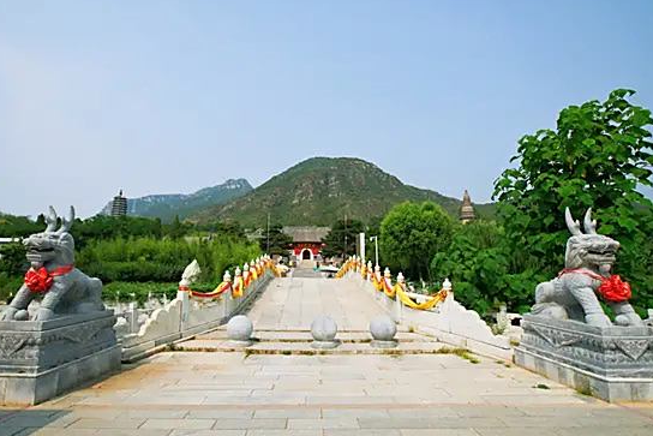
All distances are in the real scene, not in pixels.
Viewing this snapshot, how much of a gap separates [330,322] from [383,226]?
2811 centimetres

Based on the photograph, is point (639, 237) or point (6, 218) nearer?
point (639, 237)

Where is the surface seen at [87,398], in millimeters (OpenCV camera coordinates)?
(-2878, 2163, 5560)

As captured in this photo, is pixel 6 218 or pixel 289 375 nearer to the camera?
pixel 289 375

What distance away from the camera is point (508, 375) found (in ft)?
23.8

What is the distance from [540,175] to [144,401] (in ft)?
27.9

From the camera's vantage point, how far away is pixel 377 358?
893cm

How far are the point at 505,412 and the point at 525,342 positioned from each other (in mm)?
2873

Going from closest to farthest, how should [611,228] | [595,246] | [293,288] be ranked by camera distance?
[595,246] < [611,228] < [293,288]

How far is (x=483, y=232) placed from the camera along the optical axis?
67.0 ft

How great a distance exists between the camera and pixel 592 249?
6405 mm

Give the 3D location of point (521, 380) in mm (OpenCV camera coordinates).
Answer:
(2824, 2352, 6900)

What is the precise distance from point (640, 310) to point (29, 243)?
10887 millimetres

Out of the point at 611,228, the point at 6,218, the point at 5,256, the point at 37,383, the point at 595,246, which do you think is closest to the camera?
the point at 37,383

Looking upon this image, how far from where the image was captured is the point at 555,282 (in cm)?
688

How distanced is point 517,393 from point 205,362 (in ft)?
17.0

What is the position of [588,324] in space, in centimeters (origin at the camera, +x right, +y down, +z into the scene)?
(331, 135, 602)

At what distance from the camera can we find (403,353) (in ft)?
31.0

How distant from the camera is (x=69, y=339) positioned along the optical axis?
5.97 metres

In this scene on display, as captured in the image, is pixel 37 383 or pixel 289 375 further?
pixel 289 375

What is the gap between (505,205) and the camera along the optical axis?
1066 cm

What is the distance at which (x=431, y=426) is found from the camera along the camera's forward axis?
4664 millimetres

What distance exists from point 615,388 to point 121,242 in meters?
29.9
